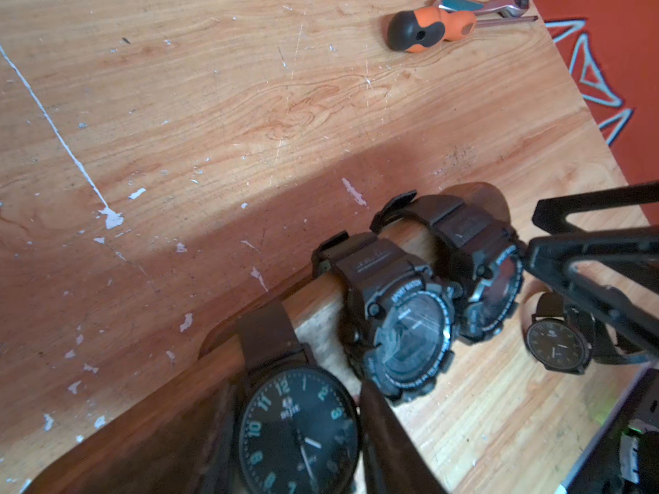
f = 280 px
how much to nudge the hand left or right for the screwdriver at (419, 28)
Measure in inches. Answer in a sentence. Taken left-right from the claw, the screwdriver at (419, 28) is located 4.3 in to the right.
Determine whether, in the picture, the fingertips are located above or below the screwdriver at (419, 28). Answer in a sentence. In the picture, the fingertips are below the screwdriver at (419, 28).
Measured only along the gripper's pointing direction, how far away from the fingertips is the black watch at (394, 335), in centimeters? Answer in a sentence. Ignoring sideways offset, the black watch at (394, 335) is ahead of the fingertips along the gripper's pointing direction by 1.8 cm.
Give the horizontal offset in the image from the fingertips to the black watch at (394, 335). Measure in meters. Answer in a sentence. The lateral shift required before the jaws line up with the black watch at (394, 335) is 0.038 m to the right.
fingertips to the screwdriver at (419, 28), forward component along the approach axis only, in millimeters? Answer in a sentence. The axial distance from the jaws to the screwdriver at (419, 28) is 238 mm.
